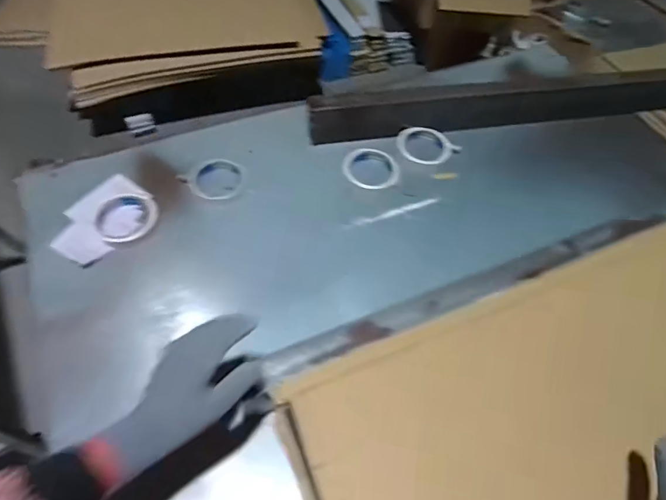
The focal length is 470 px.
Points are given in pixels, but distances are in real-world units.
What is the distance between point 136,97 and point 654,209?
1.818 metres

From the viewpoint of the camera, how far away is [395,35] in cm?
214.6

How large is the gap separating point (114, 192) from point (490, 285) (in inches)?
23.04

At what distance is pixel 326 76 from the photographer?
2.016 metres

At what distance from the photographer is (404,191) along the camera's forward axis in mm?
773

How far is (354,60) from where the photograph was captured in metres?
2.115

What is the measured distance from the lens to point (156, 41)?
186.1cm

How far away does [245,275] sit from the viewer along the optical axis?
2.473 feet

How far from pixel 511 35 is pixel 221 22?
125.6cm

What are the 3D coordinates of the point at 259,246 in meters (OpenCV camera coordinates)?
(-0.119, -0.006, 0.760)

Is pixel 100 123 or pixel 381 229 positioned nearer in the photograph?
pixel 381 229

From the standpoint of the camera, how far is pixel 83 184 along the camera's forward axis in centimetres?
76.9

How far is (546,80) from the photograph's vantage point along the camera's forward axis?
2.934ft

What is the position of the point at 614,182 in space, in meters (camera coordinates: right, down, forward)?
(0.459, -0.109, 0.754)

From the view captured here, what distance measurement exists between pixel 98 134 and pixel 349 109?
1513 mm

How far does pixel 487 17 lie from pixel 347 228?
1.412 m

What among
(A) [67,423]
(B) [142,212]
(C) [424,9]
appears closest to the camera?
(A) [67,423]

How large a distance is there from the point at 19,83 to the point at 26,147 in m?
0.270

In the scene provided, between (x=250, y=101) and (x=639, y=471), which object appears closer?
(x=639, y=471)

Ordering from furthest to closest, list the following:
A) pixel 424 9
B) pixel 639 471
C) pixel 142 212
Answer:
1. pixel 424 9
2. pixel 142 212
3. pixel 639 471

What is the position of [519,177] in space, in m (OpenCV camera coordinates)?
(0.311, -0.121, 0.774)

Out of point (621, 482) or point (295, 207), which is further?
point (295, 207)

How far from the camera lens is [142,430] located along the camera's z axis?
0.410m
